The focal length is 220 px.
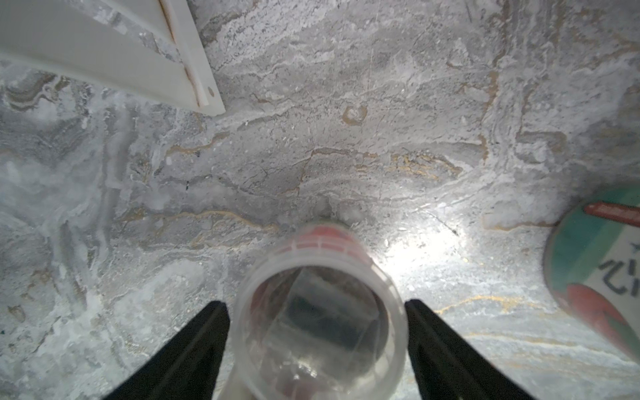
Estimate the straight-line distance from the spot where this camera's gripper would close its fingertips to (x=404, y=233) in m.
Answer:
0.076

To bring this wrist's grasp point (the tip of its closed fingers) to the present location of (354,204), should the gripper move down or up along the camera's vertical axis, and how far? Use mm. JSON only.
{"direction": "up", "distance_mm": 40}

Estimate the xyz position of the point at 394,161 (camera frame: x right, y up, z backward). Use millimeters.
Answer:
(48, 15, -135)

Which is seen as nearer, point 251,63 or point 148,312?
point 251,63

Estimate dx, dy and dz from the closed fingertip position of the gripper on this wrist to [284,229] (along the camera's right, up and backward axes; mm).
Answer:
(-20, 25, -53)

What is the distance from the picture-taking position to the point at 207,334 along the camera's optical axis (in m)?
0.080

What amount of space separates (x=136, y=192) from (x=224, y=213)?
0.211 ft

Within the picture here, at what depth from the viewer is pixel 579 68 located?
118mm

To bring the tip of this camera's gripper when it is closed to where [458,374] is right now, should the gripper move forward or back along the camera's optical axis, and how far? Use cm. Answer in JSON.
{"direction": "back", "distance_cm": 3.3}

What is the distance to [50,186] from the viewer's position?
0.161 metres

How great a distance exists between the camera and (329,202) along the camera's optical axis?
0.142 metres

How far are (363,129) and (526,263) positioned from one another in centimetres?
12.5

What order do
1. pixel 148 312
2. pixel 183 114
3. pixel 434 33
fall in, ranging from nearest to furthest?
pixel 434 33 < pixel 183 114 < pixel 148 312

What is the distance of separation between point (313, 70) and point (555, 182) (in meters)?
0.152

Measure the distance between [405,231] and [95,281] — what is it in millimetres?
228

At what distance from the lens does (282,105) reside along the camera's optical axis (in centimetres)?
13.6

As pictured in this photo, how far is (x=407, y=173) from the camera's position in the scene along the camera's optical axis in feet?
0.443

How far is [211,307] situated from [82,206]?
150 millimetres

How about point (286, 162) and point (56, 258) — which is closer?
point (286, 162)

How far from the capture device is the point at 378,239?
14.3 cm

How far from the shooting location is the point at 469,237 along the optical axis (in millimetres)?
137

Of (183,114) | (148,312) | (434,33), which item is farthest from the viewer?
(148,312)

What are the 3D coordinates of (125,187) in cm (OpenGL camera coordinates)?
(-13.1, 0.0, -15.5)

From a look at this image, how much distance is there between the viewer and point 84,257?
167 millimetres

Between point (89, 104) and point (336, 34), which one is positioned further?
point (89, 104)

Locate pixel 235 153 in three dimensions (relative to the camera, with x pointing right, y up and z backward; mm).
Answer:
(-51, 21, -144)

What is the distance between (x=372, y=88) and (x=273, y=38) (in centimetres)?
6.4
